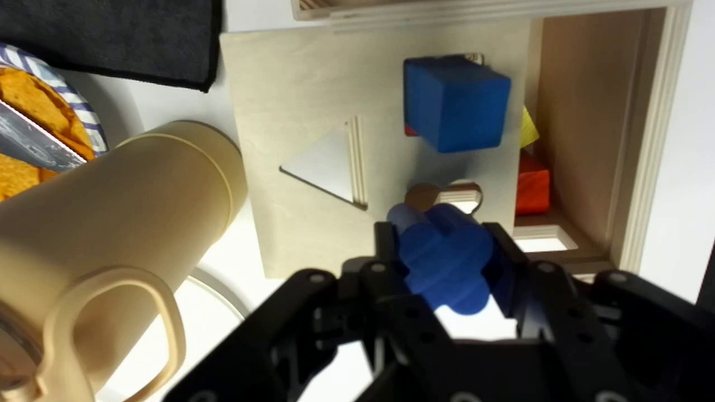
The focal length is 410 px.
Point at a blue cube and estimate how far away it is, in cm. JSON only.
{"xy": [455, 90], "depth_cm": 14.9}
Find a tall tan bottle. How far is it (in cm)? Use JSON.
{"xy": [110, 230], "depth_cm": 18.5}
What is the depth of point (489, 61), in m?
0.172
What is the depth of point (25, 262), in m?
0.149
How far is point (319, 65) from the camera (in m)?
0.175
